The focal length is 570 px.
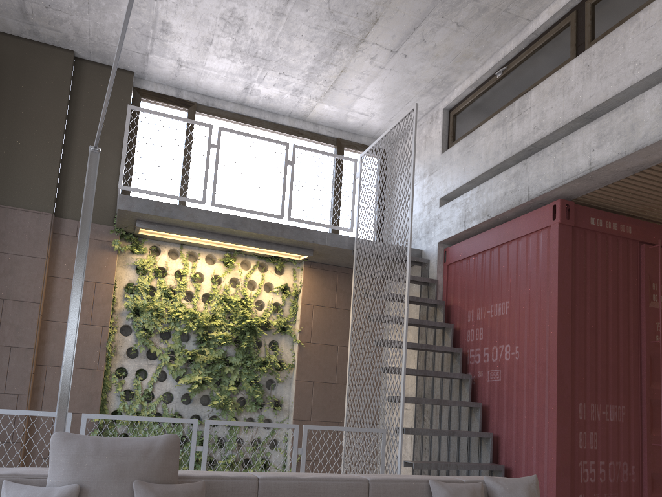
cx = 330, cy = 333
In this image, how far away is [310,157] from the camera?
792 cm

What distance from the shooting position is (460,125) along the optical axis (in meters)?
6.90

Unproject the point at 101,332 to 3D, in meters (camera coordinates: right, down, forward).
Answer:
(-2.64, -0.01, 6.54)

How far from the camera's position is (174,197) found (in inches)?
241

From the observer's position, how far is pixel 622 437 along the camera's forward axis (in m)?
5.22

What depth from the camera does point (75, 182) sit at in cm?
661

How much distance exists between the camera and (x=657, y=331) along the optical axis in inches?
215

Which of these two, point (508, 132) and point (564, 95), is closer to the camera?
point (564, 95)

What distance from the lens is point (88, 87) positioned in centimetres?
677

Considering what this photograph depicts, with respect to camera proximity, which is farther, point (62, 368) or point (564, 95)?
point (564, 95)

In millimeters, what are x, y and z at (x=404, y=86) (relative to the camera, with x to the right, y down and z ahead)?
(898, -3027, 6936)

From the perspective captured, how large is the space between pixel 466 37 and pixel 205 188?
3207 mm

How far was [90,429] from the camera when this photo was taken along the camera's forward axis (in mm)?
6391

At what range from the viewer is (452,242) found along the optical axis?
22.6ft

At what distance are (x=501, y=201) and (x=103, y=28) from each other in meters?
4.70

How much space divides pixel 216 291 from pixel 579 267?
4212 mm

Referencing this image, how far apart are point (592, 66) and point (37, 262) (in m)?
5.84

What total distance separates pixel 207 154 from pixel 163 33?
138 centimetres

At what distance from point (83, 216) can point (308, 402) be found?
428 cm

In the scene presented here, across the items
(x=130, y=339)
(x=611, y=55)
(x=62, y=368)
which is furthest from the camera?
(x=130, y=339)

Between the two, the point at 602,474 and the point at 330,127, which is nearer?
the point at 602,474

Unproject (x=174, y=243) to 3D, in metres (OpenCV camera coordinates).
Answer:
(-1.95, -1.13, 7.08)

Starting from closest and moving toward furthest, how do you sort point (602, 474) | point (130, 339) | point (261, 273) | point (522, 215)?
point (602, 474)
point (522, 215)
point (130, 339)
point (261, 273)
